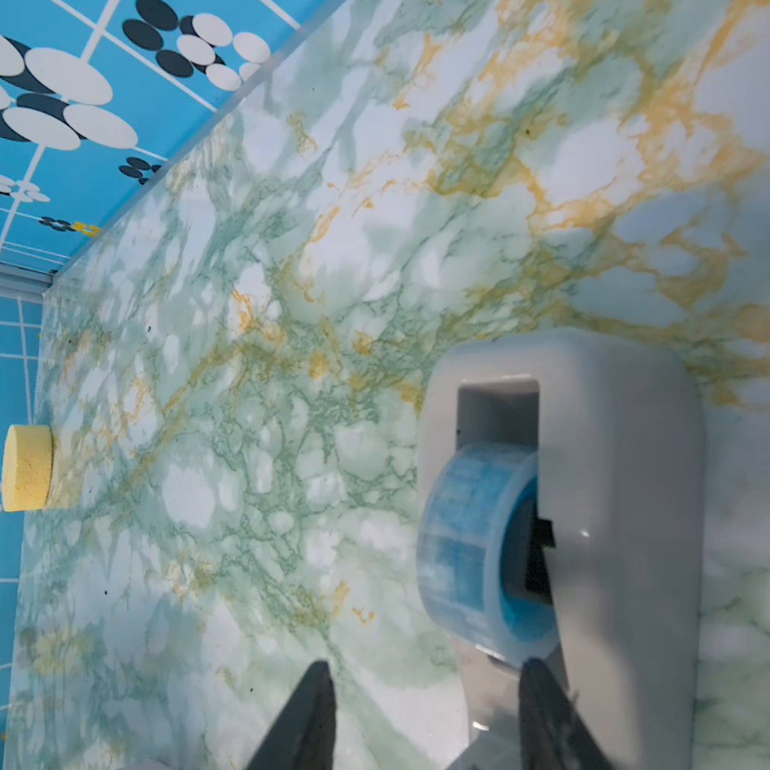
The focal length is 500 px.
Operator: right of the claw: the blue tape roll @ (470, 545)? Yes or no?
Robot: Yes.
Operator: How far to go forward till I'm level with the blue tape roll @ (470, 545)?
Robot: 0.6 in.
